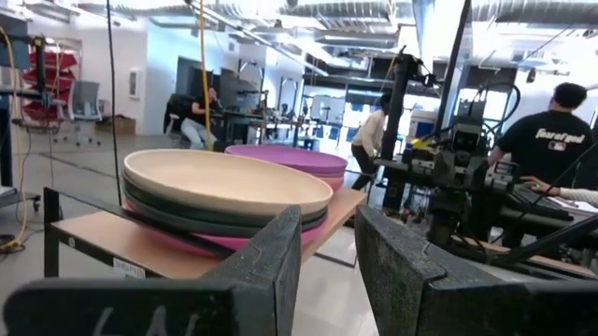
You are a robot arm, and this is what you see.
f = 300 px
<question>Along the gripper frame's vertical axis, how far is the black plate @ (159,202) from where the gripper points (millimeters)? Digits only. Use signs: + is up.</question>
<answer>-40</answer>
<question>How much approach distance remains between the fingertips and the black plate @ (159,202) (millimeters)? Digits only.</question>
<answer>99</answer>
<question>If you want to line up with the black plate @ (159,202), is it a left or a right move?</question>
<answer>left</answer>
